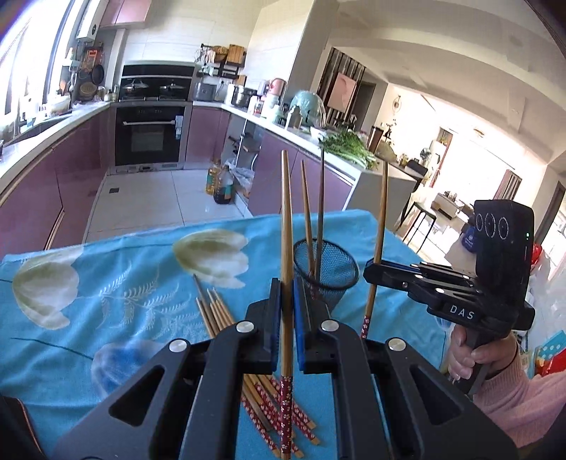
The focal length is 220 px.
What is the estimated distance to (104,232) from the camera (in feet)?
3.783

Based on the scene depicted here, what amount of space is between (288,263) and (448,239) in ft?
14.902

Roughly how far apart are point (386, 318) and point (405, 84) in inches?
198.72

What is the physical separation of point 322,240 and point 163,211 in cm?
163.6

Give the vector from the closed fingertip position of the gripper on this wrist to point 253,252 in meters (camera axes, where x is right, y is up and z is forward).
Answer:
(-0.055, -0.006, 0.242)

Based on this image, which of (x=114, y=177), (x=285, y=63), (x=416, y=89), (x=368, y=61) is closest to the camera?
(x=285, y=63)

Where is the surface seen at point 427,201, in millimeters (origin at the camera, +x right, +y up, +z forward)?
(3423, 651, 4411)

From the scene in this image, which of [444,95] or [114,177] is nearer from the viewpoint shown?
[114,177]

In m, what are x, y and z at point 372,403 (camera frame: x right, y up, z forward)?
(0.024, -0.048, 0.042)

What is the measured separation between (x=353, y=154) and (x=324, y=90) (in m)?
2.993

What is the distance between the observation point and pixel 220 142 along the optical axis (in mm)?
2166

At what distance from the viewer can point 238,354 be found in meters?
0.066

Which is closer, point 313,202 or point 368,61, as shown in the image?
point 313,202

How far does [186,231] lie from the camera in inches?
13.47

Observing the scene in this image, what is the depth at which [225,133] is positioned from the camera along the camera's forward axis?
2.018 m

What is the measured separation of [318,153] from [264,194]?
61.7 cm

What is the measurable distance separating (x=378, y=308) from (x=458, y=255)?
3.720 metres

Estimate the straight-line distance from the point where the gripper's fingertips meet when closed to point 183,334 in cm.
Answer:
17.5

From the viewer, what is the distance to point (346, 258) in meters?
0.284

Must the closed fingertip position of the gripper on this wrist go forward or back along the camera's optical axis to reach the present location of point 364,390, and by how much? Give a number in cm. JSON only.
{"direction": "back", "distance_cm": 8.3}

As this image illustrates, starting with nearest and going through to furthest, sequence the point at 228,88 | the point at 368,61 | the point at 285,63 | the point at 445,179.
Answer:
the point at 285,63
the point at 228,88
the point at 368,61
the point at 445,179

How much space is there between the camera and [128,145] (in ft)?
5.567

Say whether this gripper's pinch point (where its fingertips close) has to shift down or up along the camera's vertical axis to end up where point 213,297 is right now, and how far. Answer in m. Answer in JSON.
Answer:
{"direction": "down", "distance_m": 0.058}

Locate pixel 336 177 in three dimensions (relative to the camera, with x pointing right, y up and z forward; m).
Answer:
(0.221, 0.221, 0.906)

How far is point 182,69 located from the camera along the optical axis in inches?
70.28

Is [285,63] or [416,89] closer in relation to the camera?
[285,63]

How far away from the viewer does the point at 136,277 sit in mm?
244
